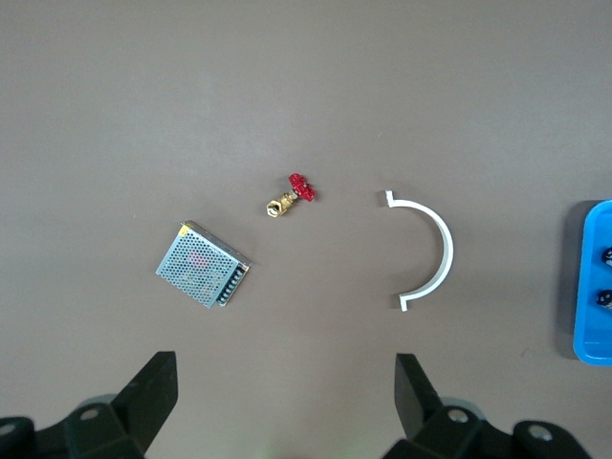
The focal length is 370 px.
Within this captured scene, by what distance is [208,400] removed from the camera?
0.69m

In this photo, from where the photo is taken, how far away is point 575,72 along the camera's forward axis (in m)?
0.55

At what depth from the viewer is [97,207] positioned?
2.113 ft

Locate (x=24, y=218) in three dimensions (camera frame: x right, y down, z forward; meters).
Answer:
(-0.510, -0.027, 0.658)

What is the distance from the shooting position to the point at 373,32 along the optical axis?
0.56 m

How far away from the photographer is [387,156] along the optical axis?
0.59 meters

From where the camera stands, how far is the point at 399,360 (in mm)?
144

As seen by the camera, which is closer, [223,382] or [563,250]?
[563,250]

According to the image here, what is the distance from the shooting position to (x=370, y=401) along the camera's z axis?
2.170 feet

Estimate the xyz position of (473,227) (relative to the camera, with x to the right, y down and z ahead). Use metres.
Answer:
(0.267, -0.011, 0.598)

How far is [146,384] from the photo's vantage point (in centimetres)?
12.3

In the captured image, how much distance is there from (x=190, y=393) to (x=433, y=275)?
0.49m

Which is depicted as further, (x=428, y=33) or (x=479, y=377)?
(x=479, y=377)

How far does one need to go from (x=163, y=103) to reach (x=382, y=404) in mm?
640

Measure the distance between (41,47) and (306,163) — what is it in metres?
0.48

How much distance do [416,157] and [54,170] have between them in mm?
615

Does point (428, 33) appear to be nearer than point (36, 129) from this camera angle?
Yes

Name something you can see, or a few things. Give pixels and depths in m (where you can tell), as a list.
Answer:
- red-handled brass valve (292, 194): 0.590 m
- perforated metal power supply box (203, 265): 0.611 m
- white plastic half-ring (448, 251)
